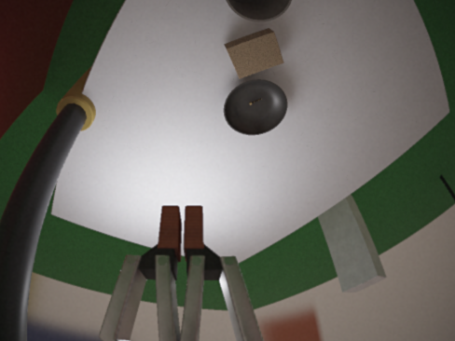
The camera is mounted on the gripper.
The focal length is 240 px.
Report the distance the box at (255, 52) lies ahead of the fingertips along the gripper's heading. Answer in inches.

12.6 in

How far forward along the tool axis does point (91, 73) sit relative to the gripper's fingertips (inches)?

13.5 in

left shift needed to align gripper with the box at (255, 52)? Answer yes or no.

No

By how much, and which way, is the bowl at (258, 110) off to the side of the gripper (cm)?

12.7 cm to the right

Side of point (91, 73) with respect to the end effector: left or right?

Left

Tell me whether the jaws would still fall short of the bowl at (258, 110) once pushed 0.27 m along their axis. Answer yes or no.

Yes

